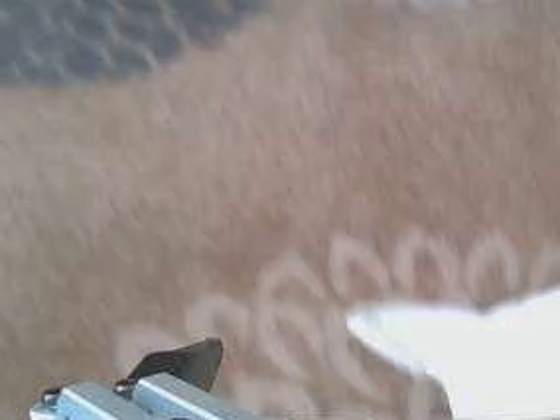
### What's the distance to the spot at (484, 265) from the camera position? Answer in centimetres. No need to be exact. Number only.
47

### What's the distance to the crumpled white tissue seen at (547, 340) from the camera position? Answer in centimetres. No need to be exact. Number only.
39

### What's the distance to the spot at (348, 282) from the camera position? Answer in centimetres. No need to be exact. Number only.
46

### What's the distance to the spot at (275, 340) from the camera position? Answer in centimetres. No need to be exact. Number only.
44

